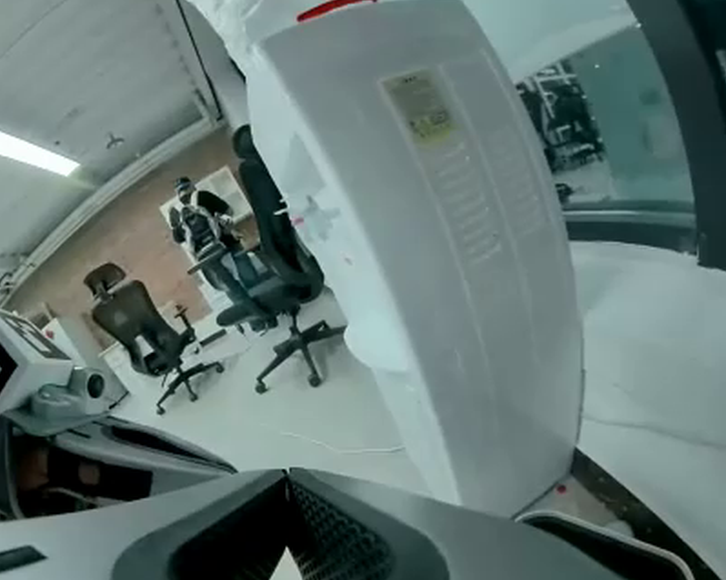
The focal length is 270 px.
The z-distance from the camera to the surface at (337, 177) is 24.5 centimeters.
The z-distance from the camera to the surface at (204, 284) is 291.1 centimeters.
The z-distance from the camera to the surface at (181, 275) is 329.8 centimeters.
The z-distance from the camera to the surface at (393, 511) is 6.6 centimeters.
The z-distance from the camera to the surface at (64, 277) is 258.8 centimeters.
